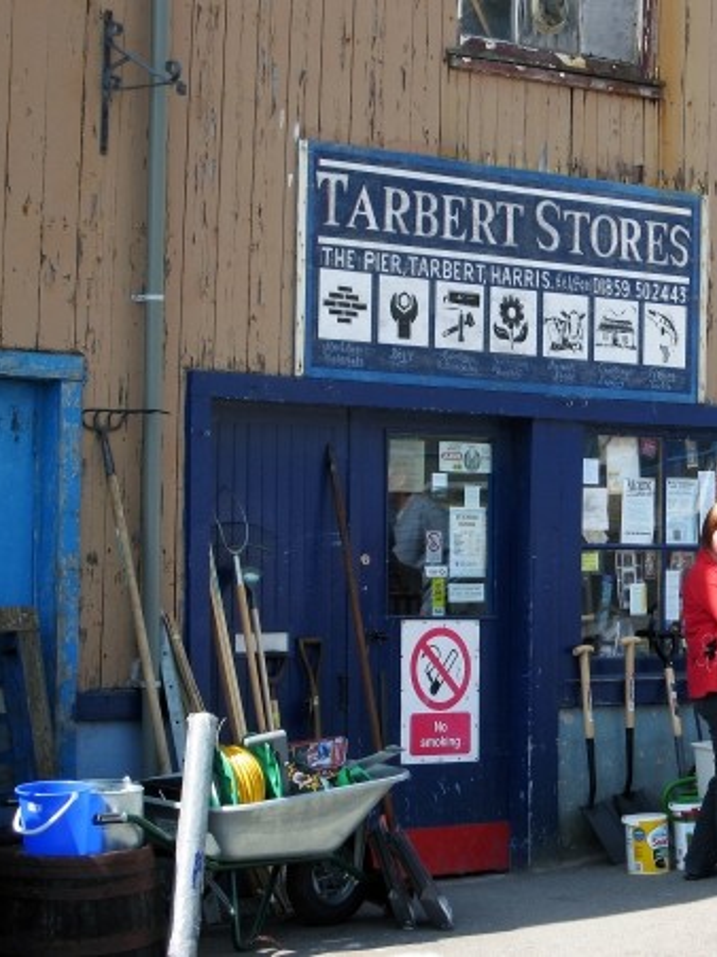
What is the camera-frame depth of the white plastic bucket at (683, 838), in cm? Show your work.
Opposite edges: (695, 798), (676, 870)
True span across the view ≈ 34.5 cm
Span in the image = sqrt((695 - 676)^2 + (870 - 798)^2) = 74 px
Focal length ≈ 2090 px
Distance from the camera = focal length * true span / span in the image = 2090 * 34.5 / 74 = 974.4 cm
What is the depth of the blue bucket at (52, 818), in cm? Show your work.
Opposite edges: (11, 826), (102, 826)
True span across the view ≈ 31.9 cm
Span in the image = 102 - 11 = 91 px
Distance from the camera = focal length * true span / span in the image = 2090 * 31.9 / 91 = 732.6 cm
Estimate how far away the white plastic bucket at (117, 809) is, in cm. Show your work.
Opposite edges: (115, 778), (115, 851)
True span across the view ≈ 25.9 cm
Span in the image = 851 - 778 = 73 px
Distance from the camera = focal length * true span / span in the image = 2090 * 25.9 / 73 = 741.5 cm
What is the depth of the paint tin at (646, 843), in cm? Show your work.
Opposite edges: (647, 812), (647, 875)
True span across the view ≈ 29.7 cm
Span in the image = 875 - 812 = 63 px
Distance from the camera = focal length * true span / span in the image = 2090 * 29.7 / 63 = 985.3 cm
